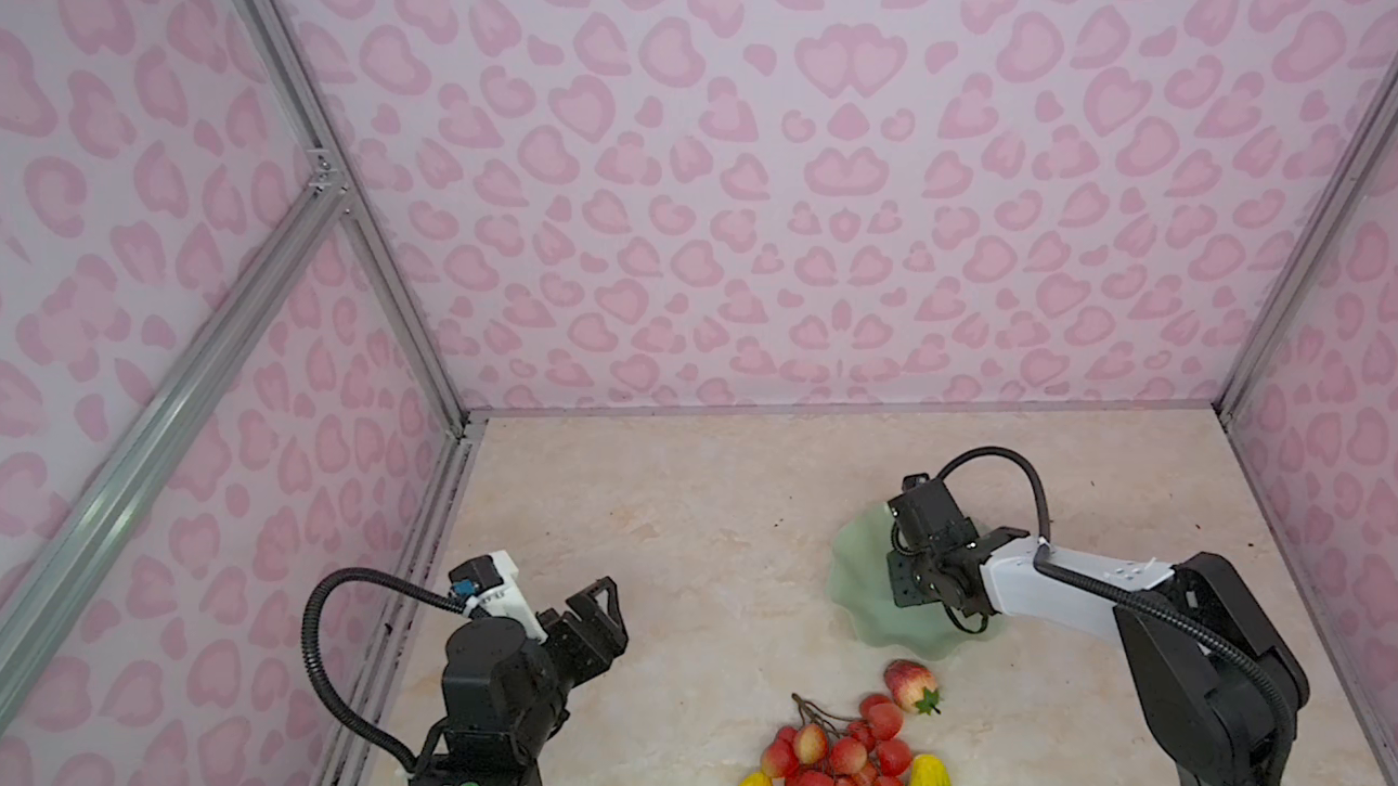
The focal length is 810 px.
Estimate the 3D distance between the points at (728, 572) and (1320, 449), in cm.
80.2
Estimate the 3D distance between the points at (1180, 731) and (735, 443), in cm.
77.1
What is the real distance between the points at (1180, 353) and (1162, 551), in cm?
32.4
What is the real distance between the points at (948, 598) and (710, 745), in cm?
33.1
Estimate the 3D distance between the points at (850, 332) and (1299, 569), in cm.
69.5
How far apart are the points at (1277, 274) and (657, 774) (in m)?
1.022
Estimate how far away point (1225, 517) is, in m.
1.107
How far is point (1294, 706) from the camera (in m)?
0.551
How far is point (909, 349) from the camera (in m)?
1.199
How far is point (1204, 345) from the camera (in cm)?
119.4
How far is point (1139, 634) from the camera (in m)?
0.548
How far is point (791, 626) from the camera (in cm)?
100.6
